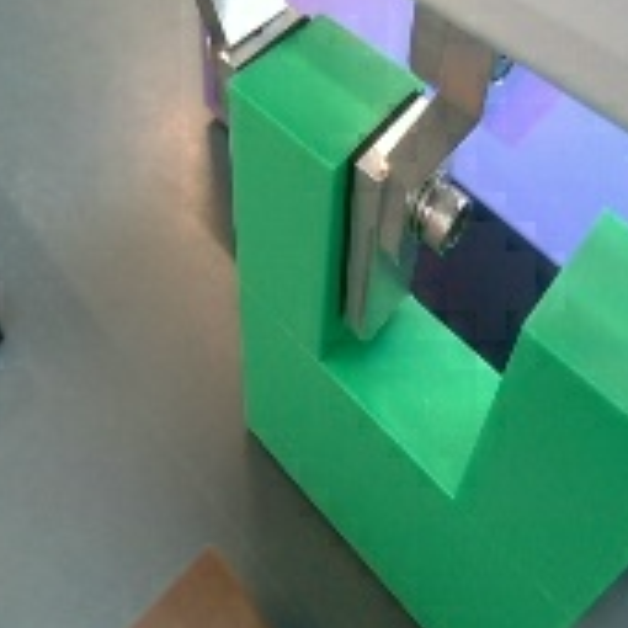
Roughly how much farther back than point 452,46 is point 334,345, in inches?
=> 1.7
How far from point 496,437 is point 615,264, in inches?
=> 1.2
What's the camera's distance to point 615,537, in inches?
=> 3.9
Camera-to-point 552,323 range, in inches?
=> 3.8
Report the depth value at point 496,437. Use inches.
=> 4.5
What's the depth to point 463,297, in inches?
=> 8.1
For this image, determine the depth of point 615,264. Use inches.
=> 4.1
